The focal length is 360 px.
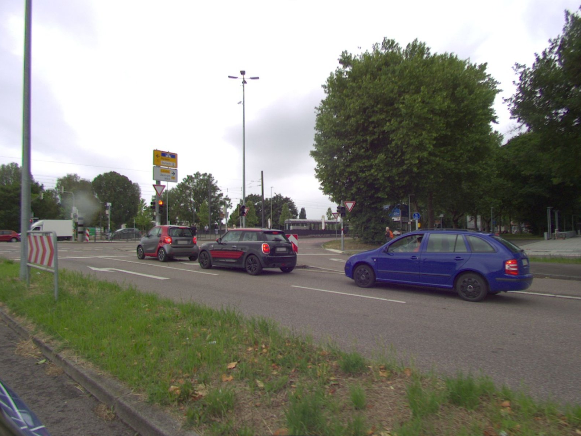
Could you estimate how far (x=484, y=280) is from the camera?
7034mm

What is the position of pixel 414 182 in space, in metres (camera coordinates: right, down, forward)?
(10.18, -2.84, 29.56)

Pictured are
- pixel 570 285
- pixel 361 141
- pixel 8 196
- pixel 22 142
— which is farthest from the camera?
pixel 8 196

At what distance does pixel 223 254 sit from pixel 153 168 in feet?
42.7

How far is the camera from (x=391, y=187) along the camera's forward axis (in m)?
29.0

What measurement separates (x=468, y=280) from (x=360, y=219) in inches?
934

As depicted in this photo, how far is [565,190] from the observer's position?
191 ft

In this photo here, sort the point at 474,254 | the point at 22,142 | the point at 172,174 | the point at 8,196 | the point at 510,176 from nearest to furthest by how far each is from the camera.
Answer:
the point at 474,254
the point at 22,142
the point at 172,174
the point at 510,176
the point at 8,196

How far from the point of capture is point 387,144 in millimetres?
28791

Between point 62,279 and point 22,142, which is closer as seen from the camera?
point 62,279

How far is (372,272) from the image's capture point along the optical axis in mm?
8824

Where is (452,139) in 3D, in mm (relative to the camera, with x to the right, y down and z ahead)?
(12800, -6038, 28425)

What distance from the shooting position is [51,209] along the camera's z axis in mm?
80158

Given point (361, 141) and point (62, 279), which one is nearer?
point (62, 279)

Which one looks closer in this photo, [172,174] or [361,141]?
[172,174]

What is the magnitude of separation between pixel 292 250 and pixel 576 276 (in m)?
8.74

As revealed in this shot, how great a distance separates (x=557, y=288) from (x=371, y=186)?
839 inches

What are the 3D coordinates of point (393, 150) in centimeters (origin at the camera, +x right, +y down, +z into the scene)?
(785, -502, 2753)

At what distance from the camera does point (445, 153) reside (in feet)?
98.6

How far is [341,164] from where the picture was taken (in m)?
28.9

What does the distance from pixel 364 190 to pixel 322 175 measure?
405cm

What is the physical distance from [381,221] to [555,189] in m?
44.6

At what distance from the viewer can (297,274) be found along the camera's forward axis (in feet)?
38.3
